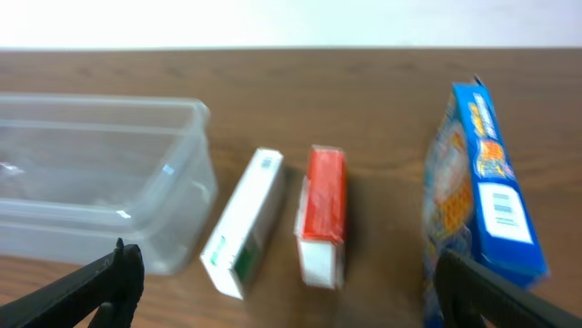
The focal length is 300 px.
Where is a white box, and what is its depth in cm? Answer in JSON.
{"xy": [231, 255], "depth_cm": 20.5}
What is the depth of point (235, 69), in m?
0.531
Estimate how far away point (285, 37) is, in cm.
58.4
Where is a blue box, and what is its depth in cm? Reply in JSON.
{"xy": [477, 224], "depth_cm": 14.6}
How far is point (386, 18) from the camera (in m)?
0.531
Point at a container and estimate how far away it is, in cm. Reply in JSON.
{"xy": [107, 176], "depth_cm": 34.9}
